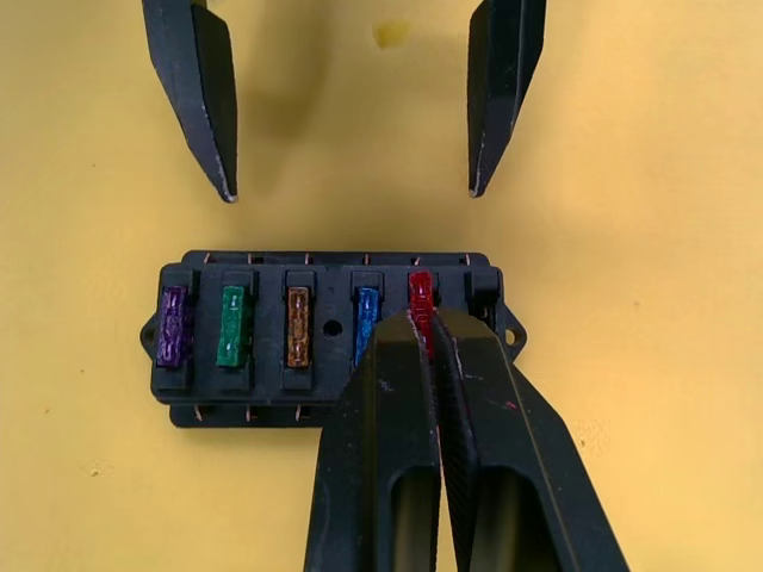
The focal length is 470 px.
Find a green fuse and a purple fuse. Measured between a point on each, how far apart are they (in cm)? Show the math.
Green fuse: pixel (231, 352), depth ≈ 11.0 cm
Purple fuse: pixel (173, 310), depth ≈ 11.1 cm
Difference across the image ≈ 1.7 cm
Depth difference = 11.1 - 11.0 = 0.1 cm
Straight-line distance = sqrt(difference across the image^2 + depth difference^2) = sqrt(1.7^2 + 0.1^2) = 1.7 cm
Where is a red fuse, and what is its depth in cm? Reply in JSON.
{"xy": [420, 280], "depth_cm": 10.9}
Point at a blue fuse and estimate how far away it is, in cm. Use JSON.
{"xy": [366, 294], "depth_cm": 11.5}
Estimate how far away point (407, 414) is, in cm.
6.3
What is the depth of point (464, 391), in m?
0.067
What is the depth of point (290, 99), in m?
0.156
